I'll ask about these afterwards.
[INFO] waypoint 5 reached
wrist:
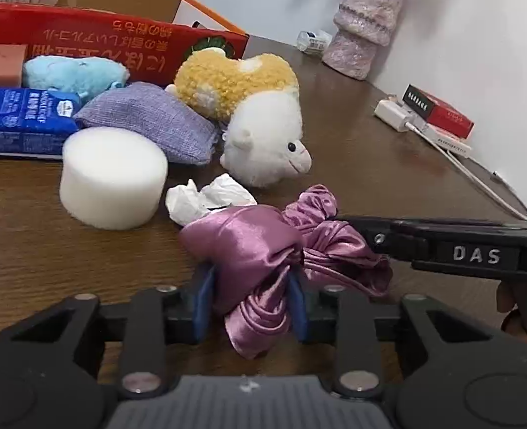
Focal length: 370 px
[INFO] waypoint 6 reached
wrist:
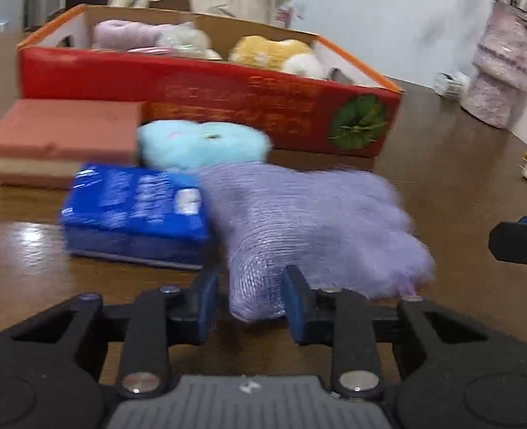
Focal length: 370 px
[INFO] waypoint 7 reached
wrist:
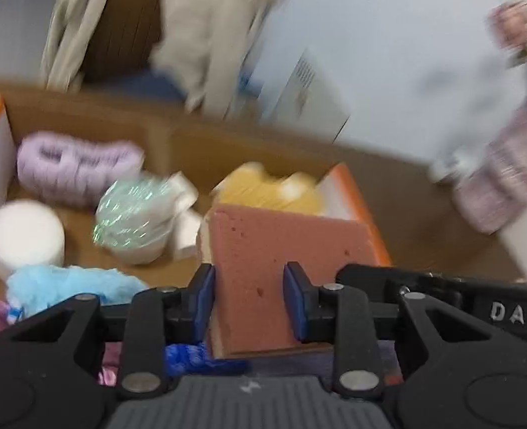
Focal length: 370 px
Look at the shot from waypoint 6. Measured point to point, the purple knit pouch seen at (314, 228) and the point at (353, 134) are 7.1 in apart.
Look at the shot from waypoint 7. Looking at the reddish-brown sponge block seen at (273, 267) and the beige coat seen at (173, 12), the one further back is the beige coat.
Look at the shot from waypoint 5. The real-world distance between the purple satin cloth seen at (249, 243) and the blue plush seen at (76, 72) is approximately 7.8 in.
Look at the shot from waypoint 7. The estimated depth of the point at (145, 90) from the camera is 30.3 in.
